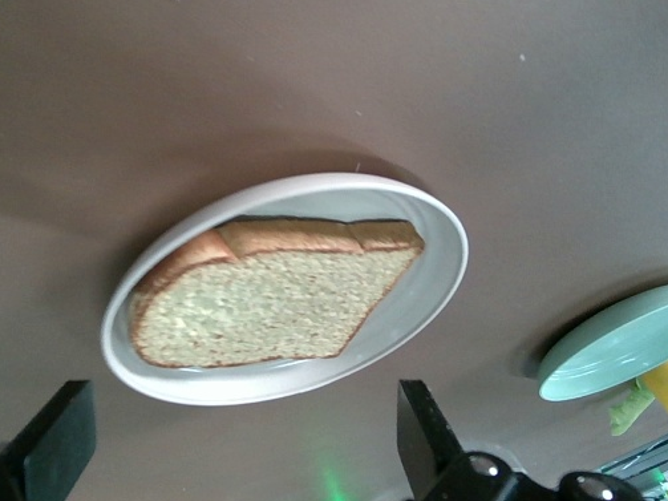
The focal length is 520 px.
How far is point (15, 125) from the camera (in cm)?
18.4
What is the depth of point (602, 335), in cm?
46.3
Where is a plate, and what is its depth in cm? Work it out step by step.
Location: (331, 196)
Opposite edges: (103, 348), (462, 228)
Size in the image = √((462 - 103)² + (348 - 228)²) = 379 px
Real size ≈ 19.0 cm
Distance from the camera = focal length × real size / size in the image = 520 × 19.0 / 379 = 26.1 cm
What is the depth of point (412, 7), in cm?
19.3
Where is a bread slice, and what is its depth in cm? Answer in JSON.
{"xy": [256, 290], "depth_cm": 25.5}
